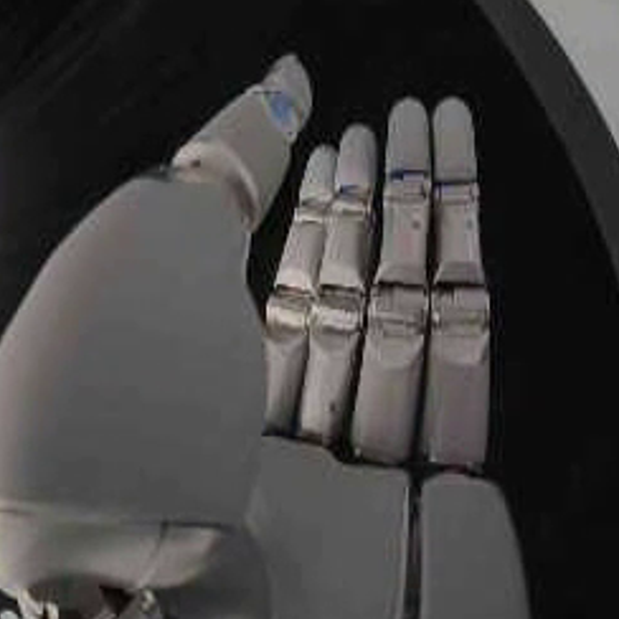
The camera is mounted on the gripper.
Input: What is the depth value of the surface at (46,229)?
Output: around 81.2 cm
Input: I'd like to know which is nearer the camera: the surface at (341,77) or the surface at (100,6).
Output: the surface at (341,77)
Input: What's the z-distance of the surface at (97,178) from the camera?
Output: around 76.7 cm
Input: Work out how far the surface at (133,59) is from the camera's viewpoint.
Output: around 76.7 cm
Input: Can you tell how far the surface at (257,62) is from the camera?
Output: around 66.0 cm
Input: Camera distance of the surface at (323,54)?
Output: around 62.3 cm
